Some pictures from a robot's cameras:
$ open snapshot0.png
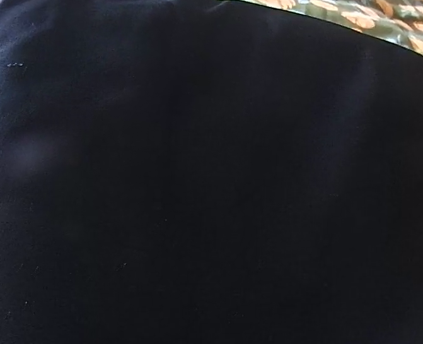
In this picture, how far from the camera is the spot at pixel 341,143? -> The camera sees the spot at pixel 341,143 at a depth of 14.4 centimetres.
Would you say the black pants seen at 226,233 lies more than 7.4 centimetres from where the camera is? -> Yes.
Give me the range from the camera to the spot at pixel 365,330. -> From the viewpoint of this photo, the spot at pixel 365,330 is 12.6 centimetres away.
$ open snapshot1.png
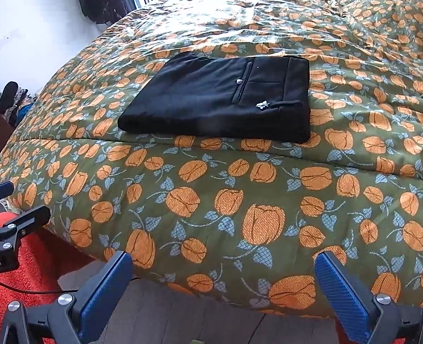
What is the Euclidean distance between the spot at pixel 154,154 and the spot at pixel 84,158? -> Going straight from the spot at pixel 154,154 to the spot at pixel 84,158 covers 16.5 centimetres.
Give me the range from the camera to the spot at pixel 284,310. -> Relative to the camera, the spot at pixel 284,310 sits at a depth of 20.7 centimetres.
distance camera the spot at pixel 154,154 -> The photo places the spot at pixel 154,154 at a depth of 34.1 centimetres.
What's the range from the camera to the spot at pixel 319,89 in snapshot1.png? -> Seen from the camera, the spot at pixel 319,89 in snapshot1.png lies at a depth of 38.1 centimetres.
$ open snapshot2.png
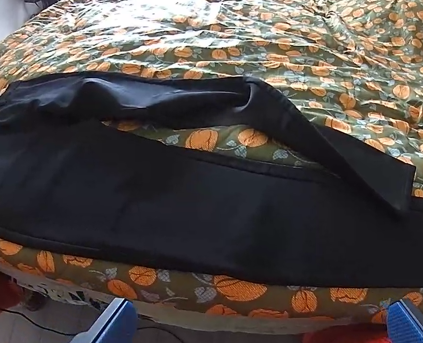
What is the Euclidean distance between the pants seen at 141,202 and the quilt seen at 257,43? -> A string stretched from the pants seen at 141,202 to the quilt seen at 257,43 would measure 57.3 centimetres.
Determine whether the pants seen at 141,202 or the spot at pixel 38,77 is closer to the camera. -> Between the pants seen at 141,202 and the spot at pixel 38,77, the lens is nearest to the pants seen at 141,202.
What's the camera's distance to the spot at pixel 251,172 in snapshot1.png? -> Along the camera's viewing axis, the spot at pixel 251,172 in snapshot1.png is 29.1 centimetres out.
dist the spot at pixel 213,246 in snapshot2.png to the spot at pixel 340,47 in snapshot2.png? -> Measured point to point, the spot at pixel 213,246 in snapshot2.png and the spot at pixel 340,47 in snapshot2.png are 78.3 centimetres apart.
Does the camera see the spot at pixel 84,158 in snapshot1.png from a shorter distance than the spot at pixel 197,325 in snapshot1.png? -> Yes.
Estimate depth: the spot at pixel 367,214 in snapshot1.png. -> Seen from the camera, the spot at pixel 367,214 in snapshot1.png lies at a depth of 21.7 centimetres.
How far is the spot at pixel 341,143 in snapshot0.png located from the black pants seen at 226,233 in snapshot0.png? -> The Euclidean distance from the spot at pixel 341,143 in snapshot0.png to the black pants seen at 226,233 in snapshot0.png measures 5.9 centimetres.
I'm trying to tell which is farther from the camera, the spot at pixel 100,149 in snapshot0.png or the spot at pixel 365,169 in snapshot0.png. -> Between the spot at pixel 100,149 in snapshot0.png and the spot at pixel 365,169 in snapshot0.png, the object deeper in the scene is the spot at pixel 365,169 in snapshot0.png.
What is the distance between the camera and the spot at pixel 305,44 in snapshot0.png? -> The depth of the spot at pixel 305,44 in snapshot0.png is 15.4 centimetres.
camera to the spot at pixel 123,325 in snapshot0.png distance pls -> The spot at pixel 123,325 in snapshot0.png lies at roughly 9.7 centimetres from the camera.
